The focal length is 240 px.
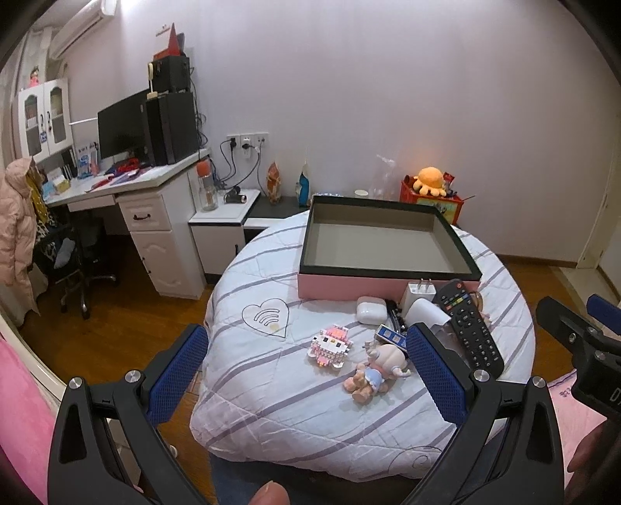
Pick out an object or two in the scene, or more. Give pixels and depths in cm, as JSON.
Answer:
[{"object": "black remote", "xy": [468, 324], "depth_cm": 24.0}, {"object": "white earbud case", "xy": [372, 310], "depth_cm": 30.2}, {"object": "white desk", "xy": [155, 183], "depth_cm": 83.3}, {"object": "white plug", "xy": [419, 293], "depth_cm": 28.7}, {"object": "round quilted table", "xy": [272, 408], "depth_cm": 21.5}, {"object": "open pink box", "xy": [388, 286], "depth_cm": 31.3}]

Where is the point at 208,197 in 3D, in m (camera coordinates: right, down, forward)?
(-0.500, -0.303, 1.152)

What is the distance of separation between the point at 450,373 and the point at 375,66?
1360mm

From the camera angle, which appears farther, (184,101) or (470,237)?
(184,101)

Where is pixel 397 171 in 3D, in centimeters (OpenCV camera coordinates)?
(53.2, -48.1, 123.8)

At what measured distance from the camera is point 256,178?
1.36 meters

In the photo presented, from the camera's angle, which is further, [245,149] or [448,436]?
[245,149]

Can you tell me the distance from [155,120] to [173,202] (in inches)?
17.07

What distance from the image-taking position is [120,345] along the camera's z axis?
0.97 meters

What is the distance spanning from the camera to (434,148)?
112.8 centimetres

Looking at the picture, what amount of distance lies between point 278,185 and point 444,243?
40.52 inches

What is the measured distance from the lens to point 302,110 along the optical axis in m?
1.10

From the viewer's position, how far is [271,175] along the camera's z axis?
122.8cm

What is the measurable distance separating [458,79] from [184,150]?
5.133 feet

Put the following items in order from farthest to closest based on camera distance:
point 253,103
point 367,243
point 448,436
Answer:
1. point 253,103
2. point 367,243
3. point 448,436

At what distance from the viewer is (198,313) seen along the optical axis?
1.20m

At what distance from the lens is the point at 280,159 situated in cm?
127.7

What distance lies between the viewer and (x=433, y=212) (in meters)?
0.47
